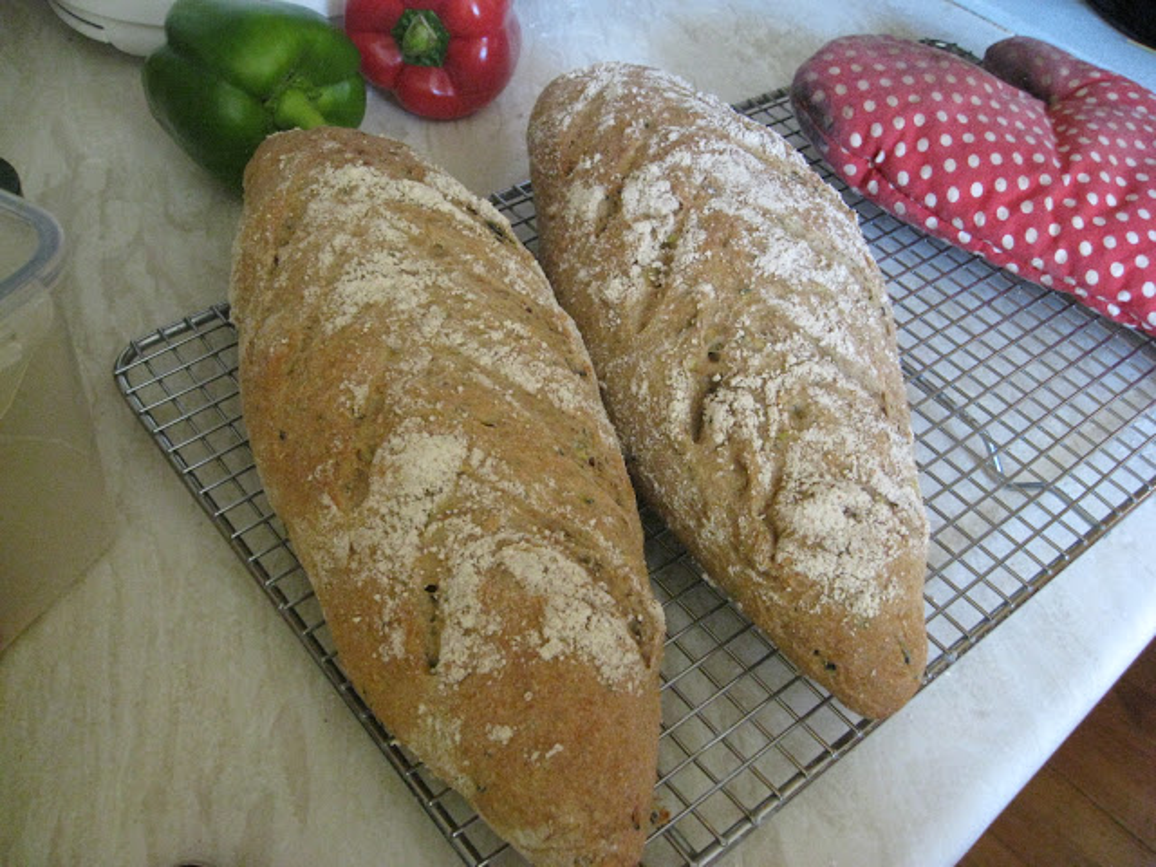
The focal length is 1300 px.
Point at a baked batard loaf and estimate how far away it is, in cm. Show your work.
Pixel: (741, 367)
Edges: (605, 64), (898, 703)
Span in the image = sqrt((898 - 605)**2 + (703 - 64)**2) = 703 px
True span ~ 26.0 cm
Depth = focal length * true span / span in the image = 1300 * 26.0 / 703 = 48.1 cm
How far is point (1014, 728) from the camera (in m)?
0.460
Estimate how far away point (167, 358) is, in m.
0.524
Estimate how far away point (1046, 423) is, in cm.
55.7
